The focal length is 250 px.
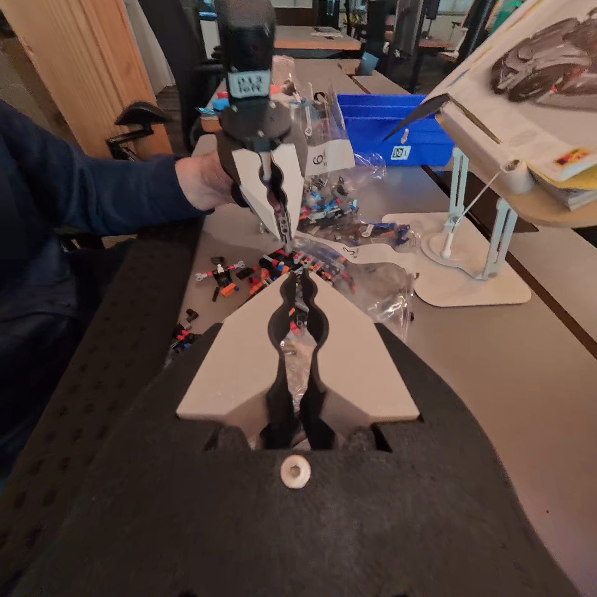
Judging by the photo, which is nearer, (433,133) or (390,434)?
(390,434)

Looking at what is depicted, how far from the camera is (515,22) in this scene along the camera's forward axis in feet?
1.22

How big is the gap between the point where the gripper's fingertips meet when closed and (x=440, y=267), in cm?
32.8

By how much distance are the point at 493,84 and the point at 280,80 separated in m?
0.86

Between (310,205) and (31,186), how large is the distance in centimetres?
39.0

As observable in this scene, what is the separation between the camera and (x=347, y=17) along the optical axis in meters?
4.28

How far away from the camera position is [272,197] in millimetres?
288

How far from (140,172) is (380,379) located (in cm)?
44.9

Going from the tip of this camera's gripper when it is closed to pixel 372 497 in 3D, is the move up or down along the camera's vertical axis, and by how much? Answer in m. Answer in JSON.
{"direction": "down", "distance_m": 0.051}

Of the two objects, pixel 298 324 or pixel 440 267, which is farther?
pixel 440 267

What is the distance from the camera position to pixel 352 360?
0.08 metres

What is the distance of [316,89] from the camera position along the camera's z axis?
1.03 metres

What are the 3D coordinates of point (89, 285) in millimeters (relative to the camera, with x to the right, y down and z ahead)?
(-350, -21, 419)

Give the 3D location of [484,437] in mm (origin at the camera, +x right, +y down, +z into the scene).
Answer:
(44, 33, 60)

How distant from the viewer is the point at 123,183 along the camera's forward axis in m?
0.37

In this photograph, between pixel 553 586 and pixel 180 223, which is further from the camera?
pixel 180 223

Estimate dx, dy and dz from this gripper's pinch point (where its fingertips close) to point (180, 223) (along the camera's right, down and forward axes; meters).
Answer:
(-0.203, -0.114, 0.277)

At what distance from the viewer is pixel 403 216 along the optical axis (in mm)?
480

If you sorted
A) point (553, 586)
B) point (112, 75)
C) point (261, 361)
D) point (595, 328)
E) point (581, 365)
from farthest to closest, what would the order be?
point (112, 75) → point (595, 328) → point (581, 365) → point (261, 361) → point (553, 586)

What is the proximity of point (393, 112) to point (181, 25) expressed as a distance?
4.158 ft

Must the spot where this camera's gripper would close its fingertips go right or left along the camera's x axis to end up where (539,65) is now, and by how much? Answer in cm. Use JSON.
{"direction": "right", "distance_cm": 24.3}

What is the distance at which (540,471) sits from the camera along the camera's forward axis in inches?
8.89

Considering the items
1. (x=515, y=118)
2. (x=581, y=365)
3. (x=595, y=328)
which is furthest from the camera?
(x=595, y=328)

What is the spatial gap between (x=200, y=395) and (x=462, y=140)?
1.293 feet

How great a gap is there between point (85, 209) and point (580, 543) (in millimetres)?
666

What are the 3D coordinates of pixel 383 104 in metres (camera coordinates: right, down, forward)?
(0.235, -0.534, 0.691)

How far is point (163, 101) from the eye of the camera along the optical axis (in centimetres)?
348.3
